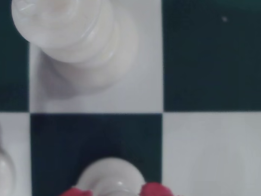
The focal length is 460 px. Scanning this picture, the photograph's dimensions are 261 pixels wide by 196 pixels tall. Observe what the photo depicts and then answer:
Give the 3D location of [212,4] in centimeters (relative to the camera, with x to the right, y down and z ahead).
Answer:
(2.4, -2.7, 12.7)

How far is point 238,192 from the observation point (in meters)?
0.126

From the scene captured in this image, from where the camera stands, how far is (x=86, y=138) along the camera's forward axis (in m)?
0.129

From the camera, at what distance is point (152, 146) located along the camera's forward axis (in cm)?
12.8

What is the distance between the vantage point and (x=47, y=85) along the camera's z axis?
13.0 cm

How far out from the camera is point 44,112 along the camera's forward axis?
0.425 ft

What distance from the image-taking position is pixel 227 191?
0.126 m

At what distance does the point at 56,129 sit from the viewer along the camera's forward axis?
0.129 m

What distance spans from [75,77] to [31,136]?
0.074 feet

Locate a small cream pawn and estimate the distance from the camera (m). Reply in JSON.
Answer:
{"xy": [111, 171], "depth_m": 0.121}

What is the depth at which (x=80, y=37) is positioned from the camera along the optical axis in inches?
3.12

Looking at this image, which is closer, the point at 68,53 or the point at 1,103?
the point at 68,53

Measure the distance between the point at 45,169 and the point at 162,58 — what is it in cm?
4.6

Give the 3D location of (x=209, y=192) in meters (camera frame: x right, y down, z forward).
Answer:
(0.023, 0.026, 0.126)

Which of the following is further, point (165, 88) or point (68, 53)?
point (165, 88)

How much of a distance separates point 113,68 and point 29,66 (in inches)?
1.05
